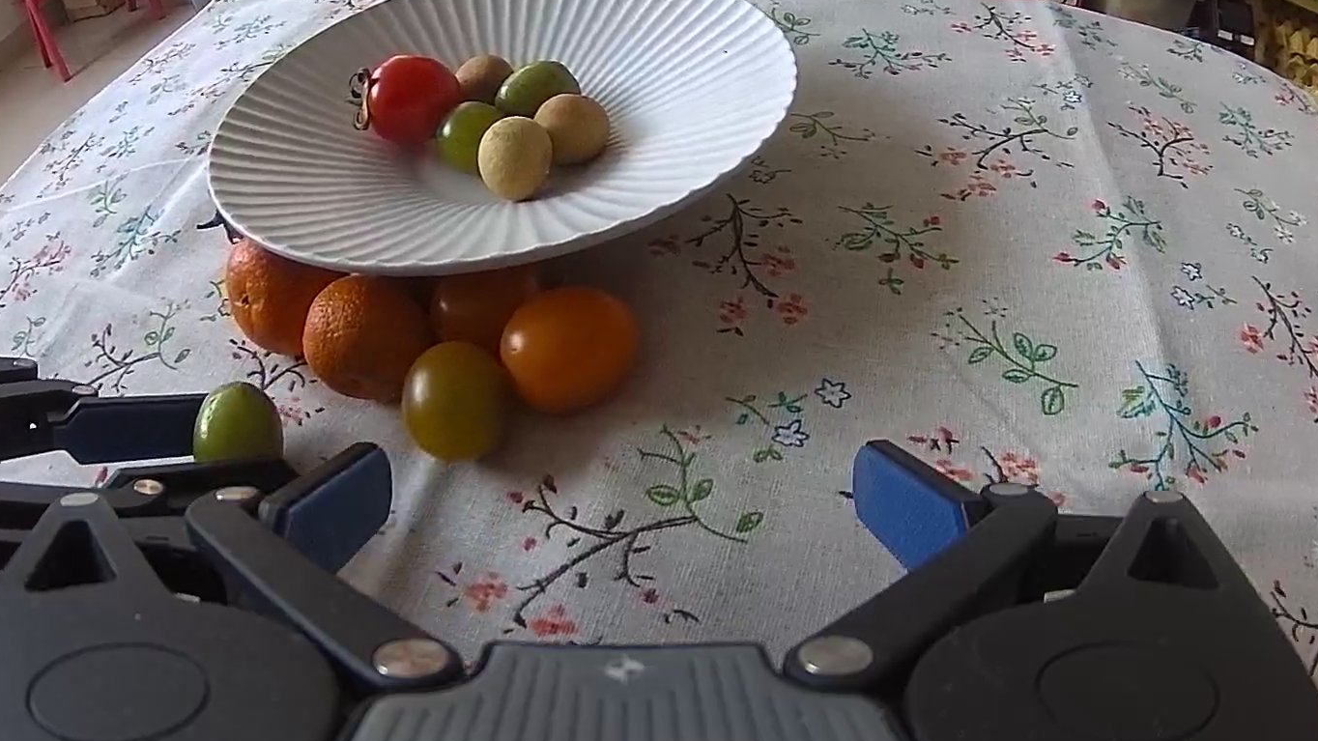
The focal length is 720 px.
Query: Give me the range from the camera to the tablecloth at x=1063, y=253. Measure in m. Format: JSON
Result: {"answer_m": 0.205}
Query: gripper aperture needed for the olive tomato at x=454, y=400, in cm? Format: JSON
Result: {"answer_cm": 2.7}
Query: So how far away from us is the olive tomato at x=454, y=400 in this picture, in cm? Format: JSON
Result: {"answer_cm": 17.1}
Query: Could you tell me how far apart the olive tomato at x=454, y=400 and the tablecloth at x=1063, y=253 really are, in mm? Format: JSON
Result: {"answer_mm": 193}
